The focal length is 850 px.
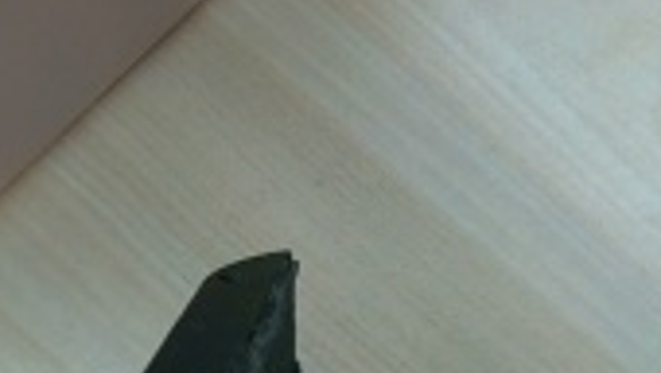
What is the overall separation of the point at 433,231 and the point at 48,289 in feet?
0.284

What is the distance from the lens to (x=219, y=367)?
0.076 m

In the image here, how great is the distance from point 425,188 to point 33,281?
0.295ft

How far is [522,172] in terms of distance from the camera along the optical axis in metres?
0.198

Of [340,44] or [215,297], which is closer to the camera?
[215,297]

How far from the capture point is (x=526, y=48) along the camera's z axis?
0.206 m

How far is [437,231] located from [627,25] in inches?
2.82

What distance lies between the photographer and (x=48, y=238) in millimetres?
193

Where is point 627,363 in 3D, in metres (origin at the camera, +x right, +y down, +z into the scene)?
(0.069, 0.041, 0.186)

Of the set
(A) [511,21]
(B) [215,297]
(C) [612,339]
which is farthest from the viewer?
(A) [511,21]

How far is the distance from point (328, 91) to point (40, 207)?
0.070 m

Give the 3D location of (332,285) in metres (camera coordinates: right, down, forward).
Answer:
(0.001, 0.023, 0.191)

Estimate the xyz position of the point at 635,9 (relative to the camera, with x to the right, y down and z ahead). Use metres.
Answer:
(0.076, -0.044, 0.209)

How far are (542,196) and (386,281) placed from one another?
42 mm

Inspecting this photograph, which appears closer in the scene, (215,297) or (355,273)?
(215,297)

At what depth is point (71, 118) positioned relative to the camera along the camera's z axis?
19.5 cm

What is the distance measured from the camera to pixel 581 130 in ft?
0.657

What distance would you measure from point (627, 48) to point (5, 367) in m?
0.162

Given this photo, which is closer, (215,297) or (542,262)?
(215,297)

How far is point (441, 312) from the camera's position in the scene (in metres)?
0.189

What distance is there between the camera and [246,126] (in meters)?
0.200

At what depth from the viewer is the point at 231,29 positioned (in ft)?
0.677

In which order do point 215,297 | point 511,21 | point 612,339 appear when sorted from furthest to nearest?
point 511,21, point 612,339, point 215,297
